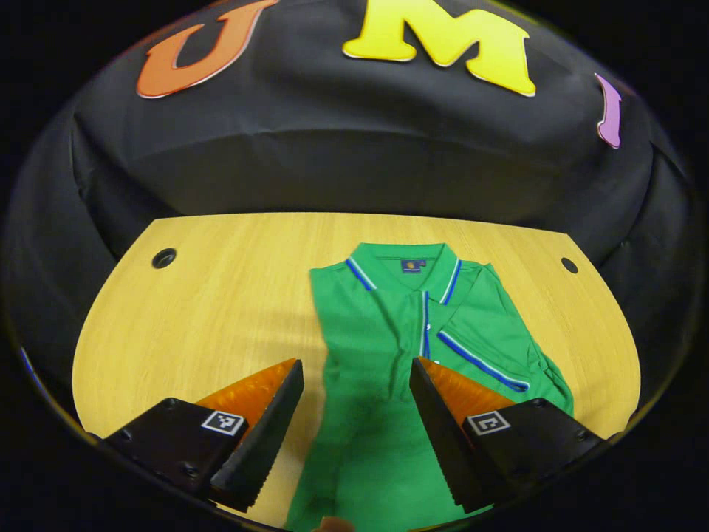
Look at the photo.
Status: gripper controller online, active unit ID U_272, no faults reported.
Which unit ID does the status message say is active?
U_272
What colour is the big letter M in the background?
Yellow.
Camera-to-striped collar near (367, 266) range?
0.327 metres
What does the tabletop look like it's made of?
It seems to be made of light wood or a wood-effect laminate.
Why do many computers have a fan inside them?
The fan moves air through the computer to keep its parts from overheating.
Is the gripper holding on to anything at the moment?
No, it looks open and empty.
